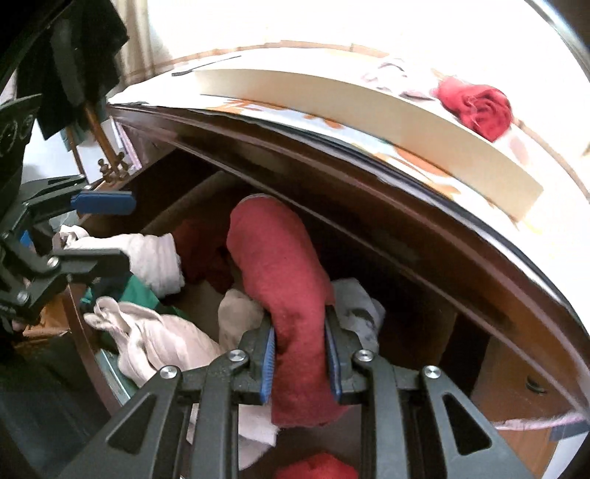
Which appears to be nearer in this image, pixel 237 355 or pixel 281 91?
pixel 237 355

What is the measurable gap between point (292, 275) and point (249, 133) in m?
0.089

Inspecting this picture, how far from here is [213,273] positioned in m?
0.197

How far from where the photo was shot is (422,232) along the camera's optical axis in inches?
3.71

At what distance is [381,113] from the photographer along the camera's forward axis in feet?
0.321

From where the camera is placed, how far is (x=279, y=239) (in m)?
0.124

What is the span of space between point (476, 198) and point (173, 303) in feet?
0.742

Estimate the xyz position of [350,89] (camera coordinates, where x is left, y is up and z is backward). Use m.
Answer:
(-0.029, 0.089, -0.098)

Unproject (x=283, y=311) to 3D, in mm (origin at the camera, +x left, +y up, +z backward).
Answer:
(6, -26, -99)

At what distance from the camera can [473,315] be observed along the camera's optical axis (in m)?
0.103

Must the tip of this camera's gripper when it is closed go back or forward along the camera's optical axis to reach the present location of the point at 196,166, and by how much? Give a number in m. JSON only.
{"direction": "forward", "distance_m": 0.135}

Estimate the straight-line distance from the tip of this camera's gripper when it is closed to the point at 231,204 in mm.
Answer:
176

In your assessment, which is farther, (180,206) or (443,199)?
(180,206)

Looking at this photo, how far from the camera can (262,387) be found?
6.4 cm

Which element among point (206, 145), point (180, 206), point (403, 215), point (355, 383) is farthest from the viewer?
point (180, 206)

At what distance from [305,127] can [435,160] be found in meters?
0.071

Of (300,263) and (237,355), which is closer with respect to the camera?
(237,355)

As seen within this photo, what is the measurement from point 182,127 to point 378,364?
21.5 centimetres

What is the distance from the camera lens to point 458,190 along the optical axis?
8.5 cm

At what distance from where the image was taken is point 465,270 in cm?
9.0

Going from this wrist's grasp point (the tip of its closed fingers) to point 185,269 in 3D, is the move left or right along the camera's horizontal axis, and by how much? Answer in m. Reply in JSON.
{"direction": "left", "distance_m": 0.092}

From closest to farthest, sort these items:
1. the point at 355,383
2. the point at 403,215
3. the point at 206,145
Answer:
the point at 355,383 < the point at 403,215 < the point at 206,145

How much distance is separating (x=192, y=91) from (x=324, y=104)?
167mm

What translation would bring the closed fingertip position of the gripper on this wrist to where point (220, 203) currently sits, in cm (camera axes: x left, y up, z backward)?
(9.2, 9.6, -12.7)

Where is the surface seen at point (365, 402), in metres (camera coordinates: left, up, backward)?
(-0.022, -0.049, -0.060)

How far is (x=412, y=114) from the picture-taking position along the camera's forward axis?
0.087m

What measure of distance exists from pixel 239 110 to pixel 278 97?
0.029 m
